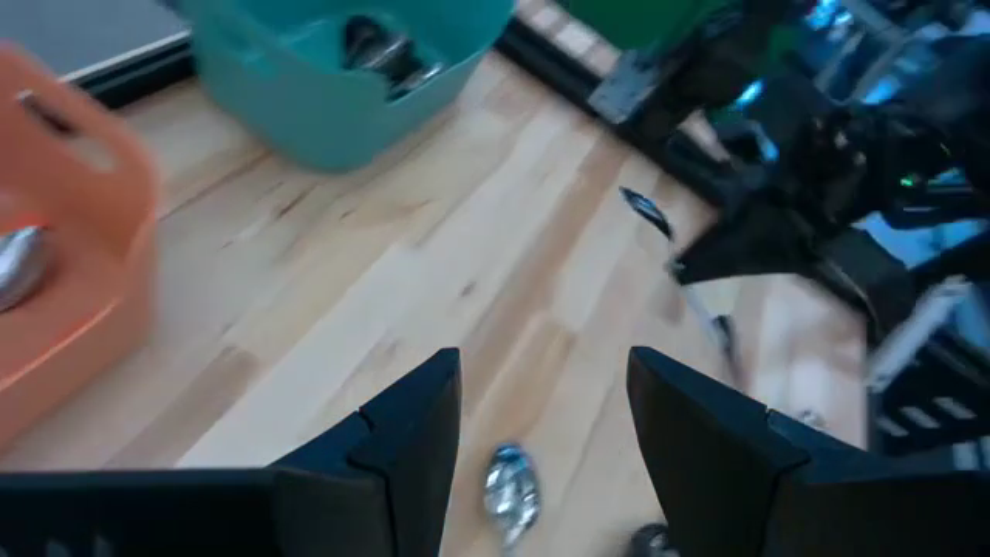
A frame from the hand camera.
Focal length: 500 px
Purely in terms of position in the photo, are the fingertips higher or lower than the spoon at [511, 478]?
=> In the photo, the fingertips appear higher than the spoon at [511, 478].
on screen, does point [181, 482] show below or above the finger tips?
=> In the photo, point [181, 482] is below the finger tips.
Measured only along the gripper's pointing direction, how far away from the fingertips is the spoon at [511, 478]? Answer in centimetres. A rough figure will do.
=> About 18 cm along the axis.
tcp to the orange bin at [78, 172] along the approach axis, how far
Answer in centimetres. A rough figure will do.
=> 18 cm from the fingertips.
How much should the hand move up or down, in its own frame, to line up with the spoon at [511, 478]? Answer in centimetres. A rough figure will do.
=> Move the gripper 19 cm down.
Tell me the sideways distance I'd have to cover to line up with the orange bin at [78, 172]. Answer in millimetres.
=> That's 246 mm to the left.
